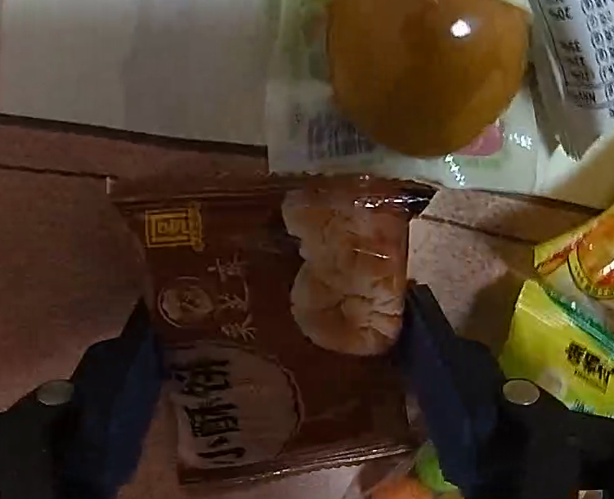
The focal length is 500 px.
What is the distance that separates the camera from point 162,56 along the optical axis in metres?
0.09

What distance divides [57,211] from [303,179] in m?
0.05

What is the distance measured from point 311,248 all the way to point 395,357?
0.03 m

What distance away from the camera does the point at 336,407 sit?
10.2 centimetres

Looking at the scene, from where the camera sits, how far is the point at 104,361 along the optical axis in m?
0.08

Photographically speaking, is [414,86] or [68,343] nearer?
[414,86]

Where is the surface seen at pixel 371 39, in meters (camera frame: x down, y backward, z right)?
(-0.034, -0.076, 0.011)

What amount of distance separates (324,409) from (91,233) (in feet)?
0.20

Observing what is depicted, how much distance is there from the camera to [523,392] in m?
0.08

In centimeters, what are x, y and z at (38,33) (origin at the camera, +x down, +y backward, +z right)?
(-3.9, -7.9, -5.1)

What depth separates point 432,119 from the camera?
8.1cm

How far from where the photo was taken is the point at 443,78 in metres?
0.08

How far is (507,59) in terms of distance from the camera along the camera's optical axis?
0.250 ft

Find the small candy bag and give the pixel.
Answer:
(411,498)

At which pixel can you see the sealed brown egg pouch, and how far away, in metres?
[405,33], 0.074 metres

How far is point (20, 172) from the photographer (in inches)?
3.70

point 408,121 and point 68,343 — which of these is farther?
point 68,343

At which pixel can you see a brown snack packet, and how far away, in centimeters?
[281,334], 9.7 centimeters
